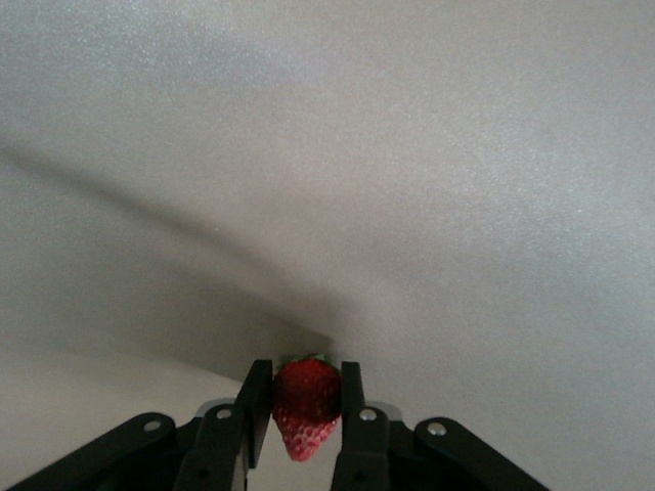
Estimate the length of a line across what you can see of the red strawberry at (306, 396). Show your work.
Actual size ~ 3.7 cm
Endpoints: (306, 358), (306, 459)
Size in pixels = 459 - 358 = 101 px
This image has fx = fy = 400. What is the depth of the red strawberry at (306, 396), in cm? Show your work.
Distance = focal length * actual size / size in pixels = 400 * 3.7 / 101 = 14.7 cm
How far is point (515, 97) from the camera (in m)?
0.140
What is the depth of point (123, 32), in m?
0.130
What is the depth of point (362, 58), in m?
0.135
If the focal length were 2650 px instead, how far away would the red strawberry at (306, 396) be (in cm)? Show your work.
Distance = focal length * actual size / size in pixels = 2650 * 3.7 / 101 = 97.1 cm
